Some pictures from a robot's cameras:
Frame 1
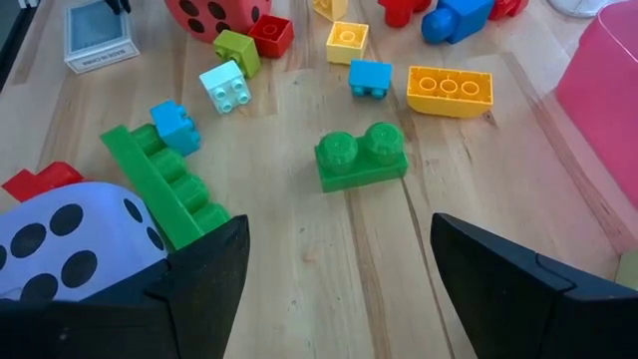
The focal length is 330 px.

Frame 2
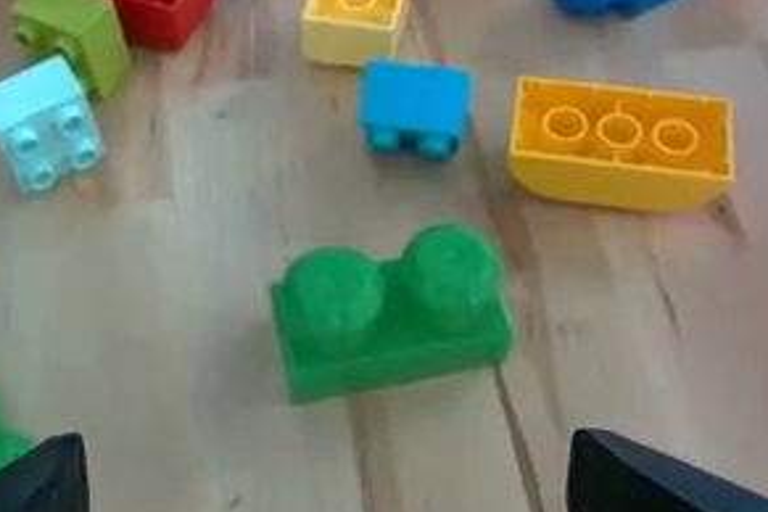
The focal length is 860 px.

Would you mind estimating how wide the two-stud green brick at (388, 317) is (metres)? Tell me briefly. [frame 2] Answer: The two-stud green brick at (388, 317) is approximately 0.035 m in width.
